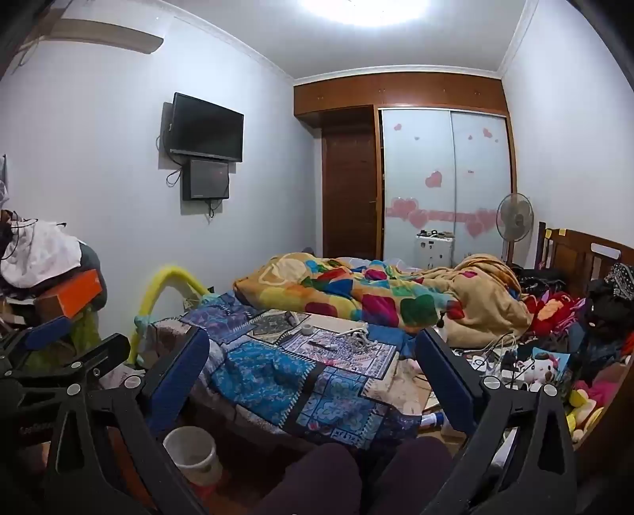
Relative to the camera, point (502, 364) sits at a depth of 56.1 centimetres.
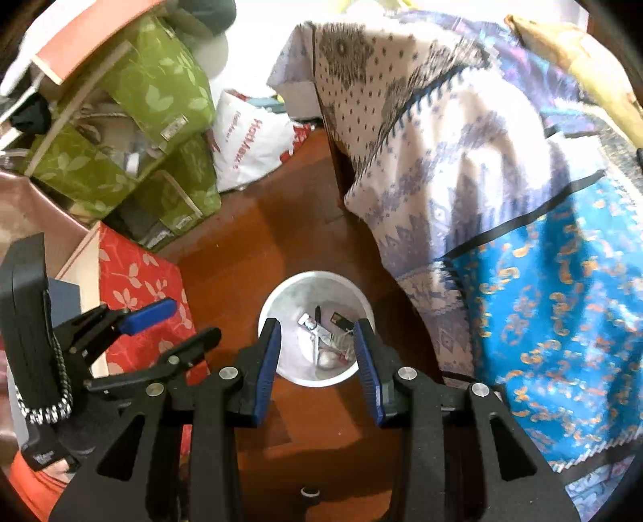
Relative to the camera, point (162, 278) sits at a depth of 57.6 centimetres.
